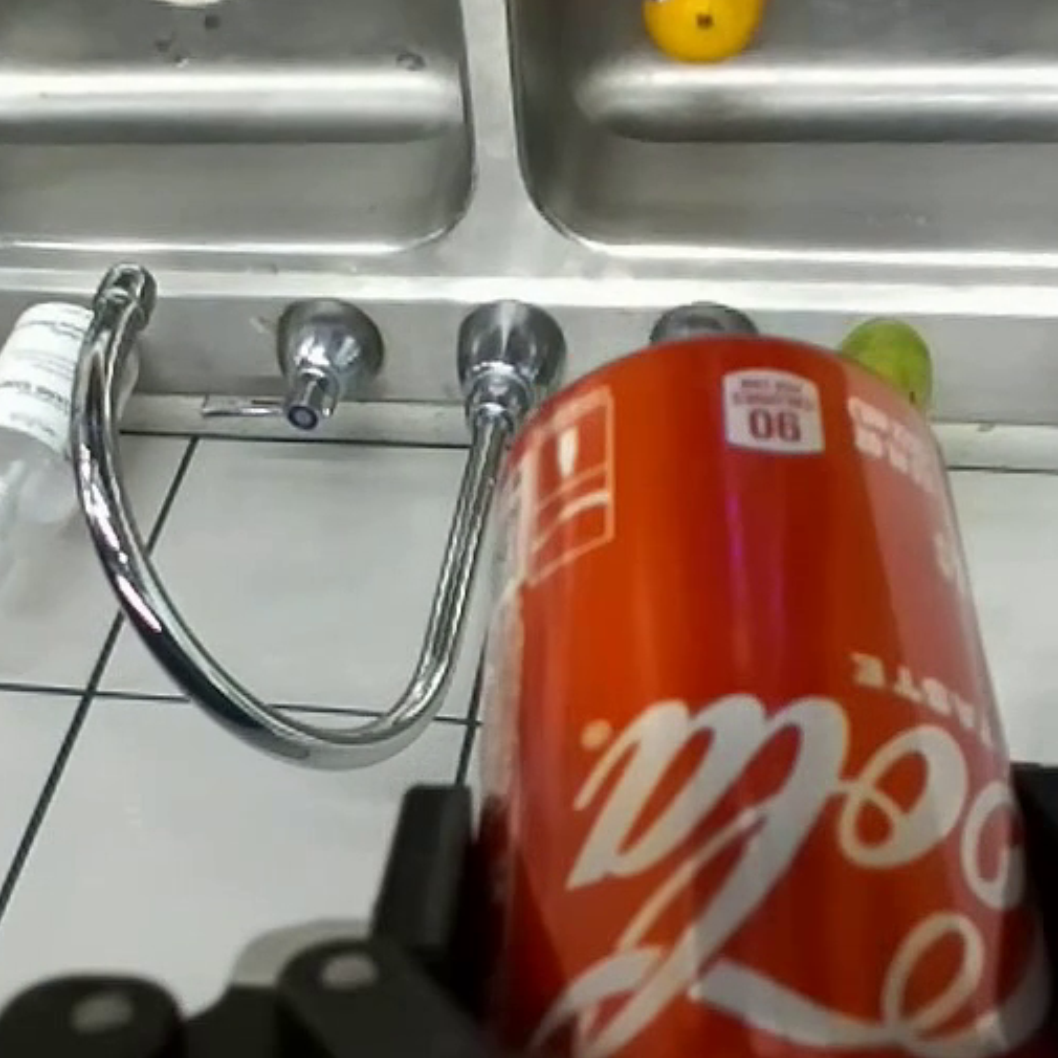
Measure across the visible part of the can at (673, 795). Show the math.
Real size ≈ 5.1 cm
Edge pixels: (490, 832), (1000, 732)
Size in the image = sqrt((1000 - 490)^2 + (832 - 732)^2) = 520 px
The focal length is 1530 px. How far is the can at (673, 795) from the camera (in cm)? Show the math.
Distance = focal length * real size / size in the image = 1530 * 5.1 / 520 = 15.0 cm
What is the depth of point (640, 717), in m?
0.144
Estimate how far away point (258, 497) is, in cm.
88.1
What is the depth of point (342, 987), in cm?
11.6
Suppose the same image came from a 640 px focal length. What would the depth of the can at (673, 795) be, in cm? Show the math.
Distance = focal length * real size / size in the image = 640 * 5.1 / 520 = 6.3 cm
